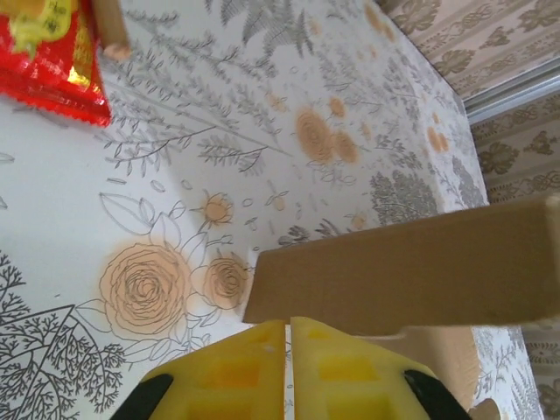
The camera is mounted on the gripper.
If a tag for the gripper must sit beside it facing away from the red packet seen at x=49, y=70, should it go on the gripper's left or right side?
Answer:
right
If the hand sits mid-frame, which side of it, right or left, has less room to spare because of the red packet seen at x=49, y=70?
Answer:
left
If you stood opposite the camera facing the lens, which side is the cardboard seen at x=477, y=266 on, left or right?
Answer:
left
